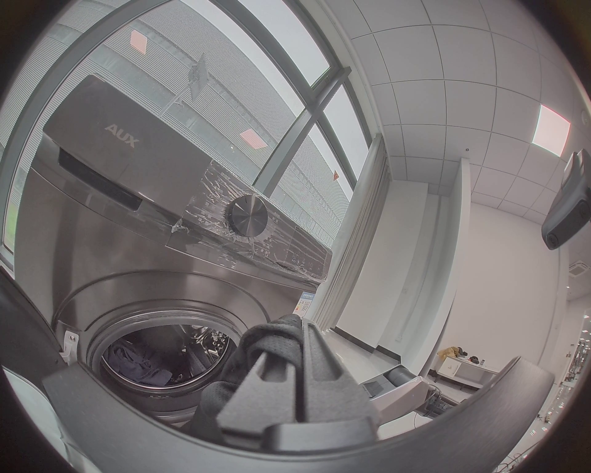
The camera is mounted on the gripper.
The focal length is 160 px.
Operator: Is point [426, 169] nearer to the camera than point [237, 248], or the other way round?
(A) point [426, 169] (B) point [237, 248]
Robot: B
Operator: What's the depth of point [311, 119] in this frame?
(A) 1.09 metres (B) 0.63 metres (C) 0.21 metres (D) 0.36 metres
Robot: A
Operator: farther from camera: point [420, 154] than point [188, 154]?
(A) No (B) Yes
Robot: B
Operator: distance camera point [313, 310]
(A) 1.09 metres (B) 0.77 metres (C) 1.55 metres (D) 2.19 metres
Robot: C
Operator: Find the distance between point [383, 232] and the camera.
(A) 2.45 metres (B) 4.94 metres
Robot: A
Operator: Judging from the image, how far is point [426, 169] from point [420, 154]?
(A) 1.51 metres (B) 3.19 metres (C) 0.34 metres (D) 0.71 metres
Robot: C
